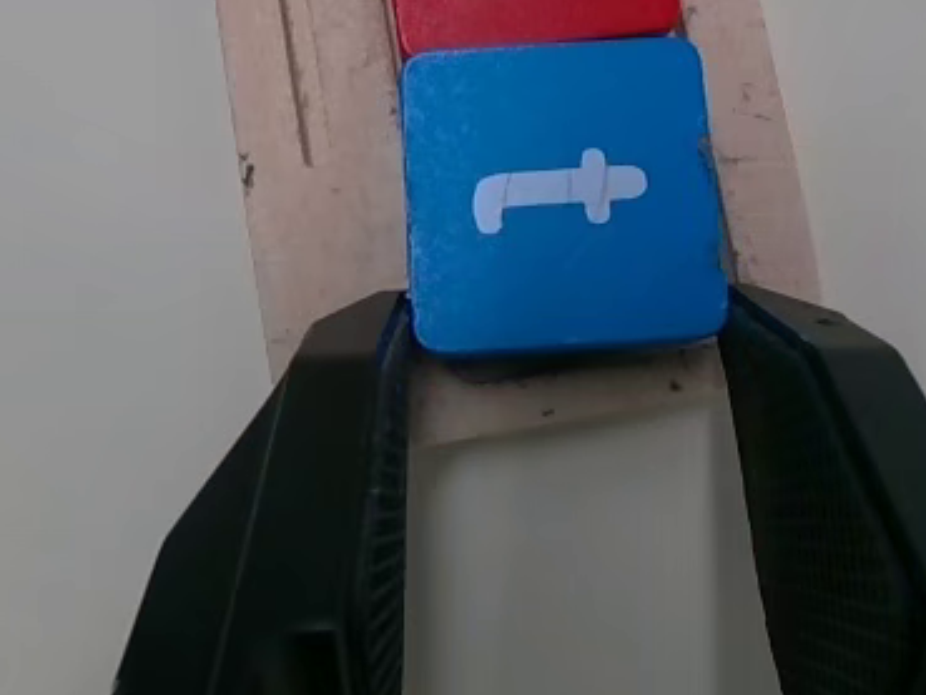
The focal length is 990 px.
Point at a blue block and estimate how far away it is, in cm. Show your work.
Pixel: (558, 159)
Opposite edges: (411, 206), (716, 188)
Size in pixels = √((716 - 411)² + (206 - 188)²) = 306 px
Actual size ≈ 2.9 cm
Depth = focal length · actual size / size in pixels = 990 · 2.9 / 306 = 9.4 cm
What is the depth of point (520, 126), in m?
0.094
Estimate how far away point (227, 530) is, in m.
0.066
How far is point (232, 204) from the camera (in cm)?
11.7
